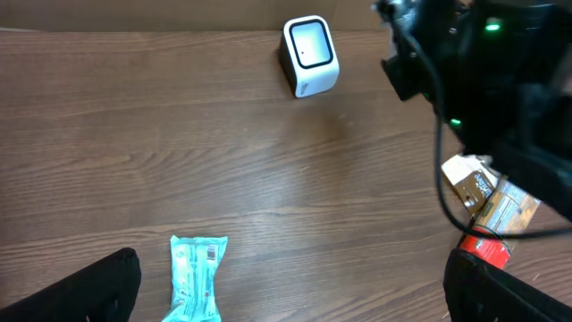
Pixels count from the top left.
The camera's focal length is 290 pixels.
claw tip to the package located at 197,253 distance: 38.4 centimetres
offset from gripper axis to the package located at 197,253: 13.6 centimetres to the left, 24.6 centimetres down
